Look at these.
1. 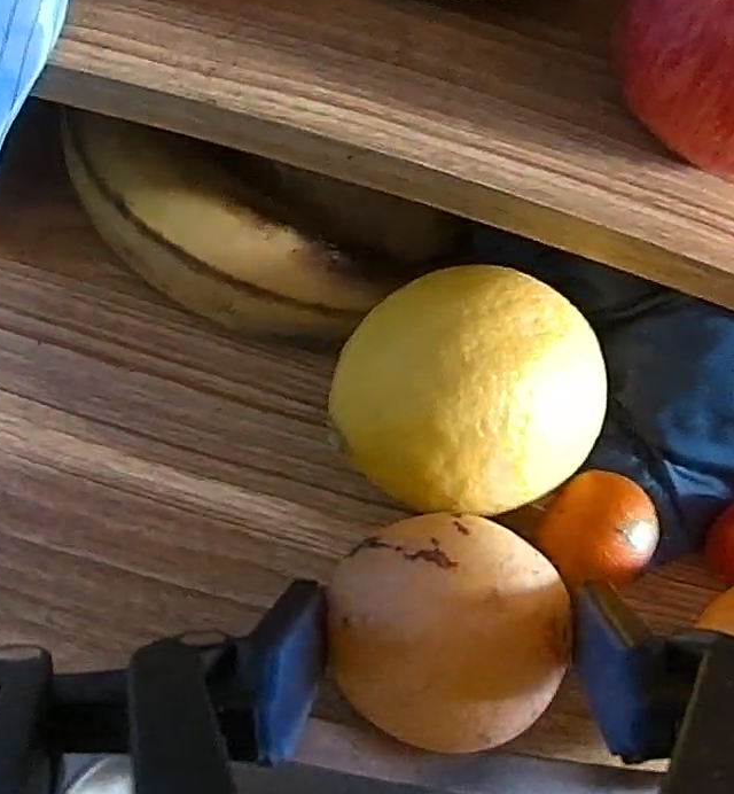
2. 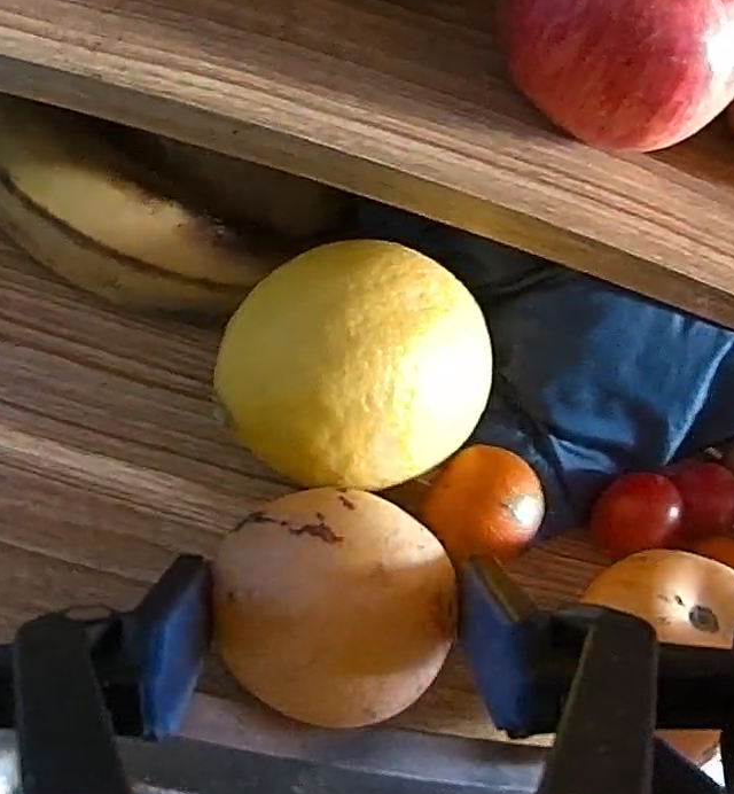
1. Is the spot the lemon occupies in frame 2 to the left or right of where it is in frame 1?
Left.
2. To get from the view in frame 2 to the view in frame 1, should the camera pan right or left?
Left.
